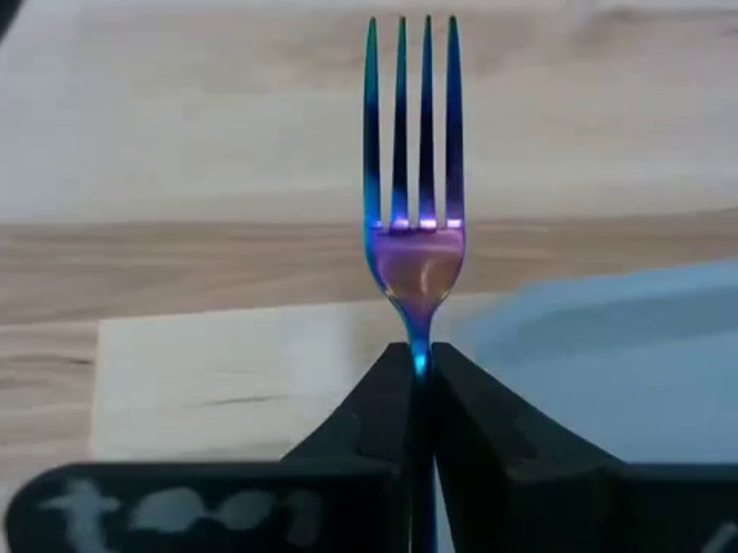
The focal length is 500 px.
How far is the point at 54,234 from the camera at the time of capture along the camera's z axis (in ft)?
0.577

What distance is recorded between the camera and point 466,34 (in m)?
0.219

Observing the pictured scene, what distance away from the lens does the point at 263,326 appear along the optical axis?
0.556 ft

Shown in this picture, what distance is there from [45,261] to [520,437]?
172 millimetres

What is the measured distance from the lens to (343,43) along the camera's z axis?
21.2 centimetres

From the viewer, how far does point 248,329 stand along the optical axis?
16.9cm

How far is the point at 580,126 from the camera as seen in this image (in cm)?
20.7

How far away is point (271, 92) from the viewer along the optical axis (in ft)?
0.661

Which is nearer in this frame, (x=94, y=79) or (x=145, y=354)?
(x=145, y=354)

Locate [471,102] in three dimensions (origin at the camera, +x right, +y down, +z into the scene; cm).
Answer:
(4.3, -7.3, 20.7)

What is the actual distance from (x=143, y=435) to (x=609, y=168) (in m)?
0.198

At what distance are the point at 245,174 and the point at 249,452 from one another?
10.0 cm

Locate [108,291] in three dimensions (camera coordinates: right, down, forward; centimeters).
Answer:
(-8.9, 0.5, 17.0)

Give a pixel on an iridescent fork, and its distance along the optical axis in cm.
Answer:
(418, 264), 10.8 cm

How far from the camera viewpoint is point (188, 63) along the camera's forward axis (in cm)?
20.3

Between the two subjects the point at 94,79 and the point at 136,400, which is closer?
the point at 136,400

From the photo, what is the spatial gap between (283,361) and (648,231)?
148mm
